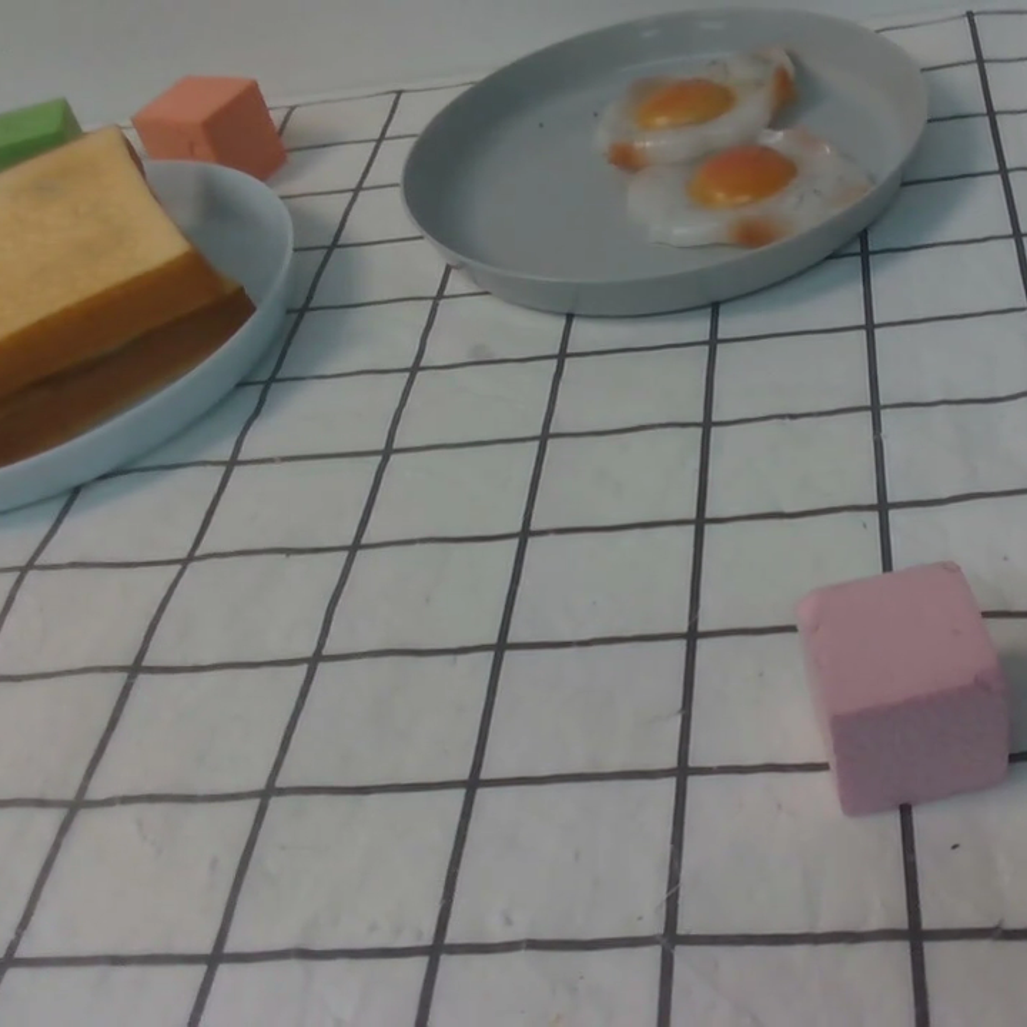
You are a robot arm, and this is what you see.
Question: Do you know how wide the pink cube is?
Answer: Roughly 1.4 inches.

